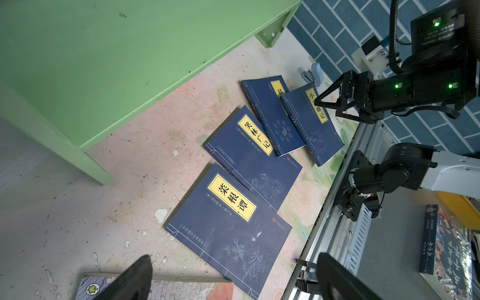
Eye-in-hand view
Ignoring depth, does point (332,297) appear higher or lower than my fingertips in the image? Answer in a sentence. In the image, point (332,297) appears lower than the fingertips.
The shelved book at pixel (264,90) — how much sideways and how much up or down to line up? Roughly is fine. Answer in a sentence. Lining the jaws up with the shelved book at pixel (264,90) requires a translation of 79 millimeters to the right and 54 millimeters up.
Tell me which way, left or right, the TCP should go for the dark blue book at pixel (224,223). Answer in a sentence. For alignment with the dark blue book at pixel (224,223), the direction of travel is left.
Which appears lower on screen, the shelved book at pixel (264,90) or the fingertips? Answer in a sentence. In the photo, the fingertips appear lower than the shelved book at pixel (264,90).
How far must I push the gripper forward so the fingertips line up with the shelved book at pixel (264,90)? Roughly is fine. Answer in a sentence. The axial distance from the jaws to the shelved book at pixel (264,90) is 375 millimeters.
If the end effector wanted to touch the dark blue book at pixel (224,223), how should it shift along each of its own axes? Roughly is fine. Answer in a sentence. Go 13 millimeters to the left, 123 millimeters down and 151 millimeters forward.
